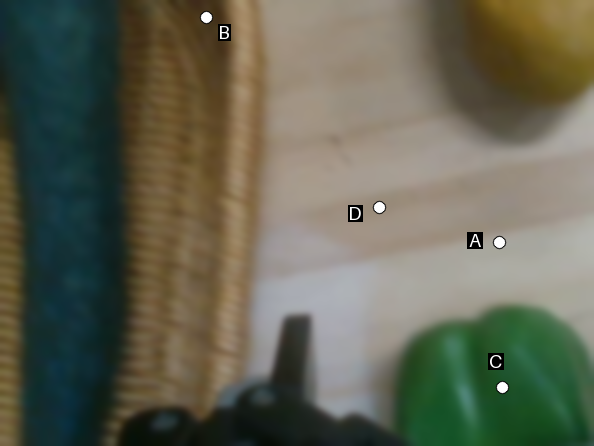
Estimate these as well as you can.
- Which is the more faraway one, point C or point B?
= point B
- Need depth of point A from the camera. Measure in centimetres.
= 28.1
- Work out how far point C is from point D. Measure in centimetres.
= 8.6
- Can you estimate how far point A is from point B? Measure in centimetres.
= 14.4
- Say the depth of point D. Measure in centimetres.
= 29.3
